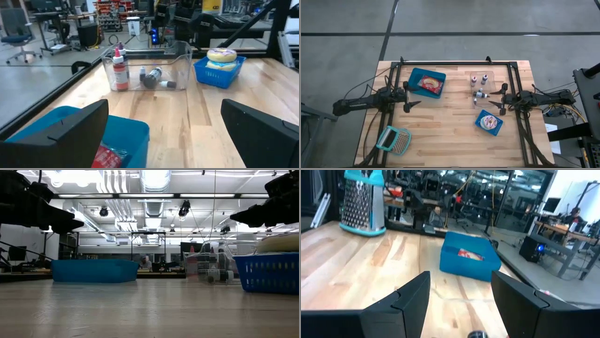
Give the depth of the tray near (123, 131) relative to the camera. Give it in centimeters.

It's about 27.2 cm away.

Lining up with the tray near (123, 131) — what's the left/right and up/down move for the gripper (centimeters)?

Roughly 5.5 cm to the left and 12.3 cm down.

